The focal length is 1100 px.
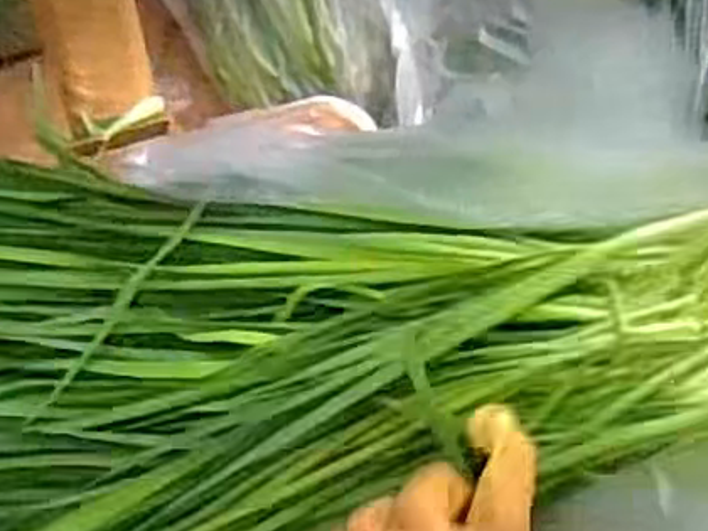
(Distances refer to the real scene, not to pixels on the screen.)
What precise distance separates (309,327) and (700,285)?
0.551ft

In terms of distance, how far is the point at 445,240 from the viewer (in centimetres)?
51.5

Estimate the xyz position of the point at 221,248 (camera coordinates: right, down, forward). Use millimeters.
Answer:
(-66, -8, 542)

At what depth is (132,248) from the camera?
1.802ft

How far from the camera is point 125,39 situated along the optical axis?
65.4 centimetres

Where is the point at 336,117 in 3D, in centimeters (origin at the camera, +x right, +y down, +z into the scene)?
(-1.1, -8.6, 64.0)

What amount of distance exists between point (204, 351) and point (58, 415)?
76 millimetres

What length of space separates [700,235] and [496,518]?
5.87 inches

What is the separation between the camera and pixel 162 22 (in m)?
0.885

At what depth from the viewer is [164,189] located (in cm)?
54.2

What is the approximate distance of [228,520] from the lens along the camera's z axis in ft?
1.552

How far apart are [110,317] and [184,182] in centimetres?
7.5

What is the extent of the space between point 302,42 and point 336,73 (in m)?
0.038

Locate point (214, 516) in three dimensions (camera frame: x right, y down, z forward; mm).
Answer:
(-60, 108, 473)

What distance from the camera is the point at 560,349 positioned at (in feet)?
1.442

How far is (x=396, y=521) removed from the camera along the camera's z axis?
405mm

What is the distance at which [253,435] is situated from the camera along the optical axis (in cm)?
46.7

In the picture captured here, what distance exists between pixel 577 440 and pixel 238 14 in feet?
1.688
